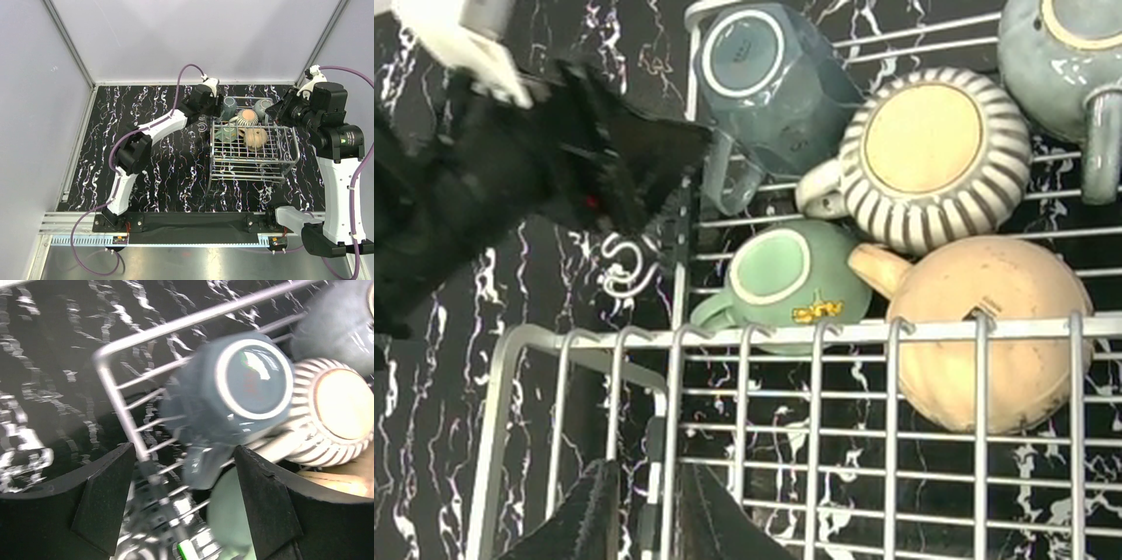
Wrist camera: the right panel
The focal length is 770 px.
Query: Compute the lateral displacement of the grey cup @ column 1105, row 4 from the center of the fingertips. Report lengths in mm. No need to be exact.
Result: 213 to the right
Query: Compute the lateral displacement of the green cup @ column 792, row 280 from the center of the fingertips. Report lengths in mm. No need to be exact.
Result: 81 to the right
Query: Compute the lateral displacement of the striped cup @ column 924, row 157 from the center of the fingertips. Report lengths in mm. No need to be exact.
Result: 141 to the right
